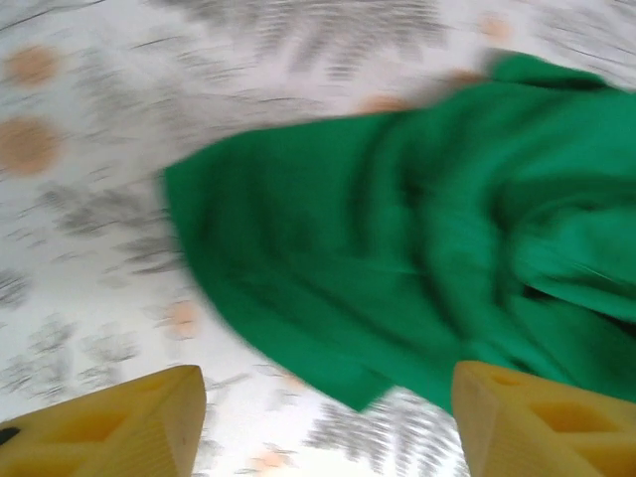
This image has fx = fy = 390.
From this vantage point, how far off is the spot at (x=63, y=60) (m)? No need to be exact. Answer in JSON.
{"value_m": 0.18}
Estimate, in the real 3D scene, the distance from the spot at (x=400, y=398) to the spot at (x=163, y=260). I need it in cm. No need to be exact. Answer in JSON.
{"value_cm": 13}
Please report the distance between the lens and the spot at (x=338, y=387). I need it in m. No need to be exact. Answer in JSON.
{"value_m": 0.18}
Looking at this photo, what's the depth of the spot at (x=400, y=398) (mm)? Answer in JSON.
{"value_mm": 192}
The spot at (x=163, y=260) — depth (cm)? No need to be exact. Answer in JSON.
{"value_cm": 18}
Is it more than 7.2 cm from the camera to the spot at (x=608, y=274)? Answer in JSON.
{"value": true}
